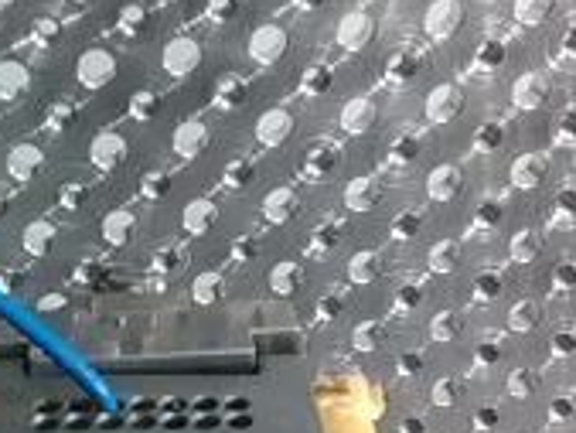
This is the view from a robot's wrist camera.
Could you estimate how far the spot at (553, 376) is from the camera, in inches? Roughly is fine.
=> 11 in.
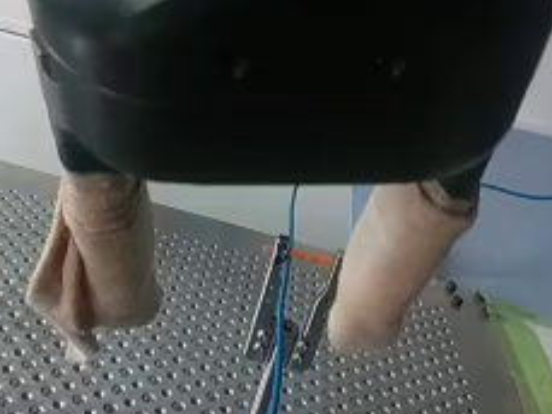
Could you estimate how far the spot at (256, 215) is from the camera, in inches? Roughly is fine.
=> 35 in.
